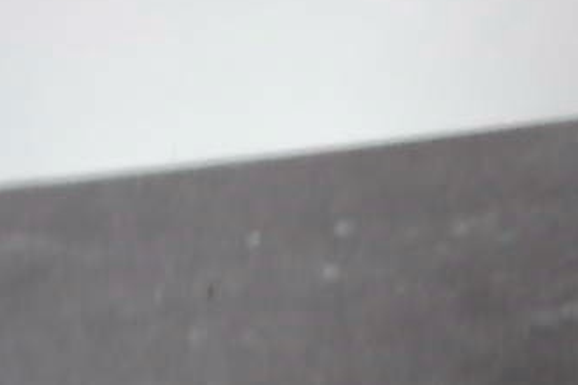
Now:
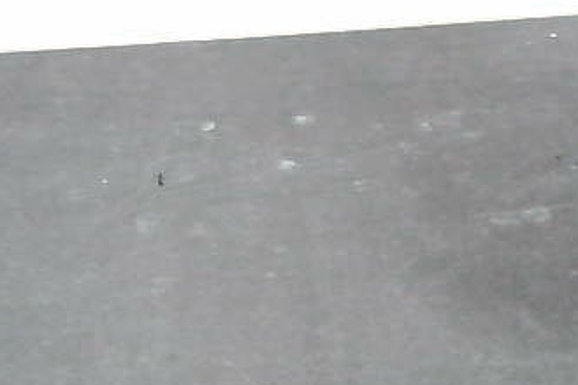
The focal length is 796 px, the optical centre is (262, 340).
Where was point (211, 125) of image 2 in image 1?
[257, 239]
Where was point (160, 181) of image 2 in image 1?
[211, 294]
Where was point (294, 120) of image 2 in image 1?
[335, 230]
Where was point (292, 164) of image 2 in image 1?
[335, 271]
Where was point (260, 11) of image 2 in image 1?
[300, 129]
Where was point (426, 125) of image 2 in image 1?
[462, 229]
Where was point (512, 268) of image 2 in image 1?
[553, 364]
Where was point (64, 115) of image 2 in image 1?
[120, 234]
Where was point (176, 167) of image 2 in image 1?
[225, 280]
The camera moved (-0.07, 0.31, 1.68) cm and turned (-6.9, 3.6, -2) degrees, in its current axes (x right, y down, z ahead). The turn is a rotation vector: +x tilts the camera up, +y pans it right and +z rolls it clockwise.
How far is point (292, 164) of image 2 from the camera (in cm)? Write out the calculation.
Match in image 1: (335, 271)
Lens distortion: small
Without the rotation = (335, 271) rotated by (6.9, -3.6, 2) degrees = (290, 175)
Shift in y = 175 - 164 = 11 px
Pixels from centre = 175 - 340 = -165 px
Depth = (focal length · move down - pixels from centre · move ahead) / shift = (796 · 0.31 - (-165) · 1.68) / 11 = (246.76 - (-277.2)) / 11 = 523.96 / 11 = 47.6 cm
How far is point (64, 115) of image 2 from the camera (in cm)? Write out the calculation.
Match in image 1: (120, 234)
Lens distortion: small
Without the rotation = (120, 234) rotated by (6.9, -3.6, 2) degrees = (69, 126)
Shift in y = 126 - 115 = 11 px
Pixels from centre = 126 - 340 = -214 px
Depth = (focal length · move down - pixels from centre · move ahead) / shift = (796 · 0.31 - (-214) · 1.68) / 11 = (246.76 - (-359.52)) / 11 = 606.28 / 11 = 55.1 cm
